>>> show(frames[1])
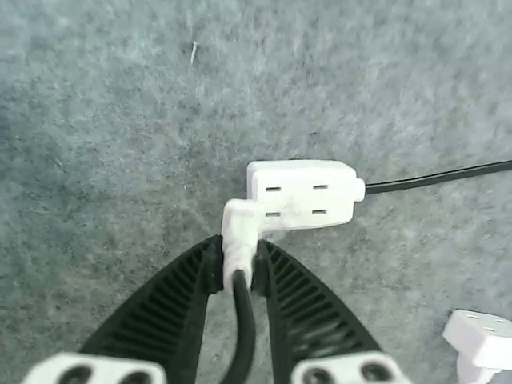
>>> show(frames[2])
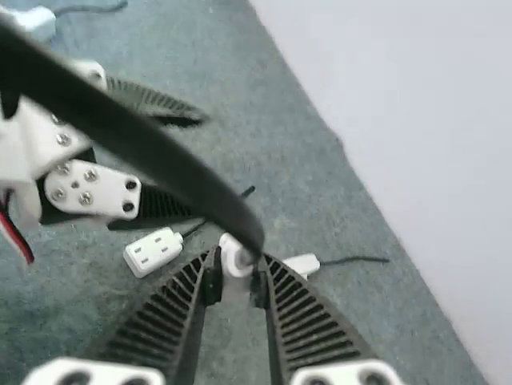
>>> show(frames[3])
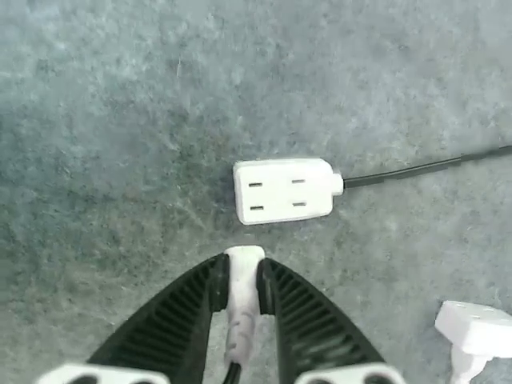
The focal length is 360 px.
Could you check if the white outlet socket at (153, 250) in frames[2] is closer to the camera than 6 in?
Nope.
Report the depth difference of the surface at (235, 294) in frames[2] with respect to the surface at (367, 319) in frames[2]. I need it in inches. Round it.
-12 in.
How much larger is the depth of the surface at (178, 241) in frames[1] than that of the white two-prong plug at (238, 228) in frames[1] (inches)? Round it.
2 in.
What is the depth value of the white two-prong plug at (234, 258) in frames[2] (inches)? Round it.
5 in.
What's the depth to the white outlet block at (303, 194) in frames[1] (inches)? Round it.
6 in.
